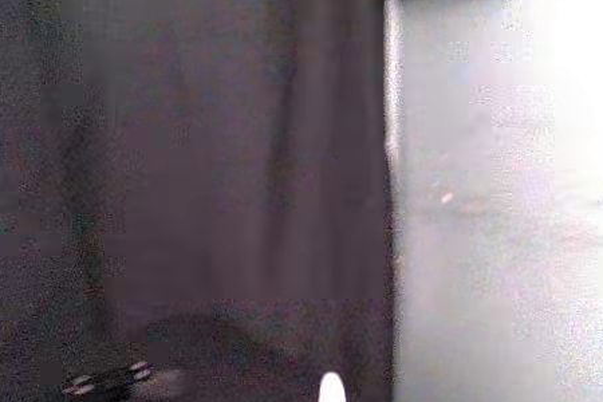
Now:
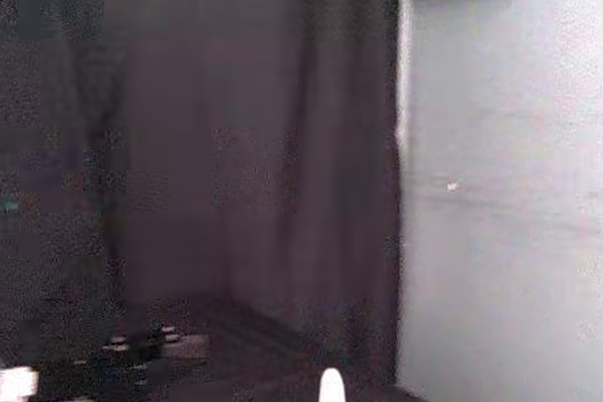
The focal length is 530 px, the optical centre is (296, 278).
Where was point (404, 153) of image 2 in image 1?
[394, 164]
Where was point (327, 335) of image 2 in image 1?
[320, 360]
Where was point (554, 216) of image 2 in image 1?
[555, 227]
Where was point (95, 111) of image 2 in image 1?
[68, 128]
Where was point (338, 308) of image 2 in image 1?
[331, 328]
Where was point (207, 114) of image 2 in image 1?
[187, 129]
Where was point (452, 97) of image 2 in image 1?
[444, 105]
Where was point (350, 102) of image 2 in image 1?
[338, 113]
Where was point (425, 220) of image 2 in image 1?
[420, 234]
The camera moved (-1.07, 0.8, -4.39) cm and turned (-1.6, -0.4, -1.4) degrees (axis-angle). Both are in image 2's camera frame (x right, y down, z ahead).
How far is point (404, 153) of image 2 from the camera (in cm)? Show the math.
In image 1: (394, 164)
Lens distortion: small
Without the rotation = (394, 164) rotated by (1.6, 0.4, 1.4) degrees = (401, 151)
Disparity in x = 401 - 404 = -3 px, too small to triangulate
Depth ≈ 89.5 cm
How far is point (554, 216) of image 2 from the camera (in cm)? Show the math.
In image 1: (555, 227)
Lens distortion: small
Without the rotation = (555, 227) rotated by (1.6, 0.4, 1.4) degrees = (562, 218)
Disparity in x = 562 - 554 = 8 px, too small to triangulate
Depth ≈ 72.2 cm
